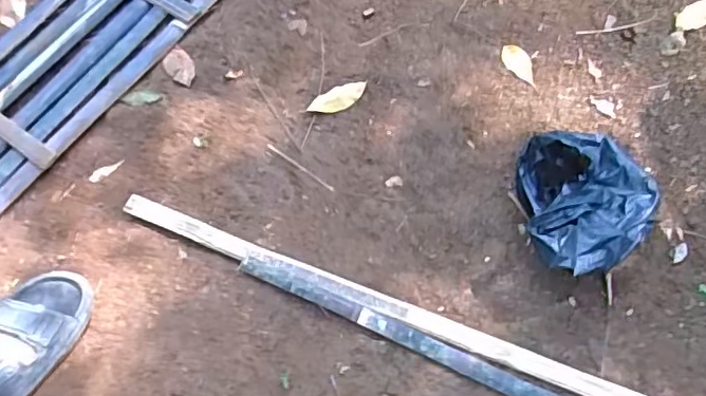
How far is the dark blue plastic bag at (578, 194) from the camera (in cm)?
82.6
